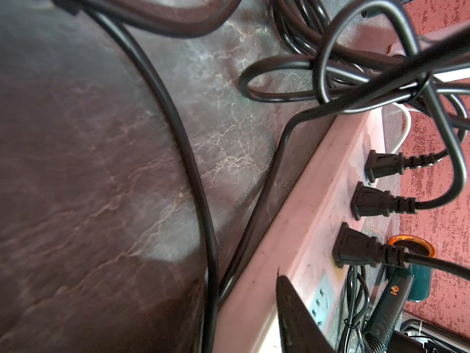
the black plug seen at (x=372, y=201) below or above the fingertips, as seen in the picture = above
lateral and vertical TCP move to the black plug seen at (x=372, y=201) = right 98 mm and up 5 mm
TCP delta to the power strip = right 27 mm, up 8 mm and forward 13 mm
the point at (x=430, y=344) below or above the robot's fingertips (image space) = below
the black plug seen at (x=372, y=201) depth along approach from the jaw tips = 60 mm
